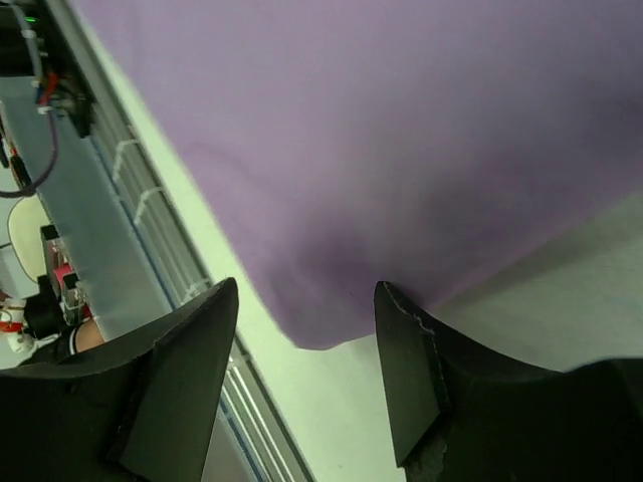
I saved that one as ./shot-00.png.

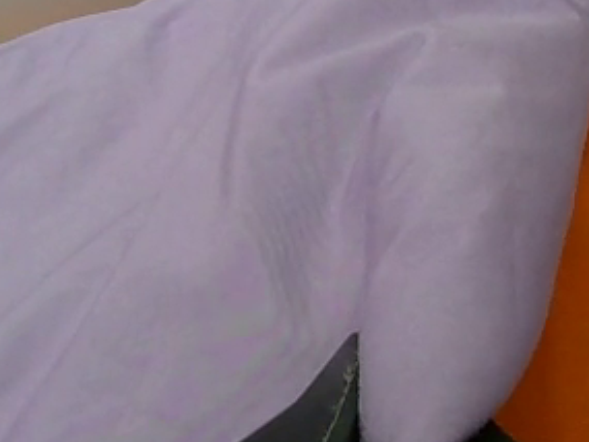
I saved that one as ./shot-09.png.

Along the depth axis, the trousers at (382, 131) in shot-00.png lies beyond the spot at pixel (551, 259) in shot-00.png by 2.6 cm.
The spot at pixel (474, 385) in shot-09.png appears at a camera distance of 10.2 cm.
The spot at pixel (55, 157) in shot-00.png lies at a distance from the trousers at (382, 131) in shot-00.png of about 59.9 cm.
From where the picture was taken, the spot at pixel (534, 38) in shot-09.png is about 21.0 cm away.
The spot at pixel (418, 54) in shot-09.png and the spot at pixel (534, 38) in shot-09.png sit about 3.2 cm from each other.
